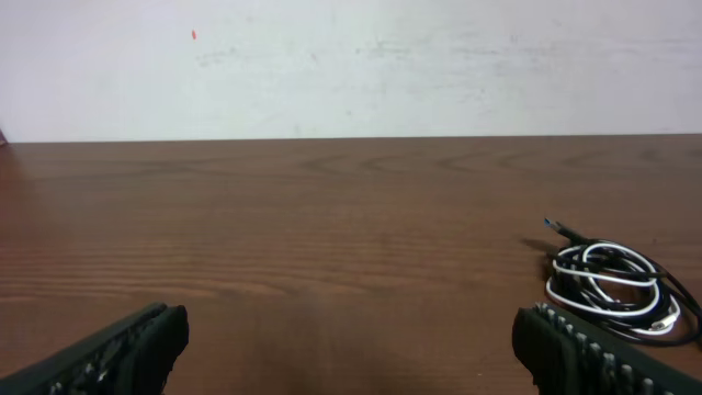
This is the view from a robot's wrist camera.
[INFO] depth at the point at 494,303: 0.310 metres
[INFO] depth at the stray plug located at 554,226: 0.376 metres
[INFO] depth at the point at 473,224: 0.409 metres
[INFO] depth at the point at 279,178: 0.497 metres
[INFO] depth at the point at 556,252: 0.366 metres
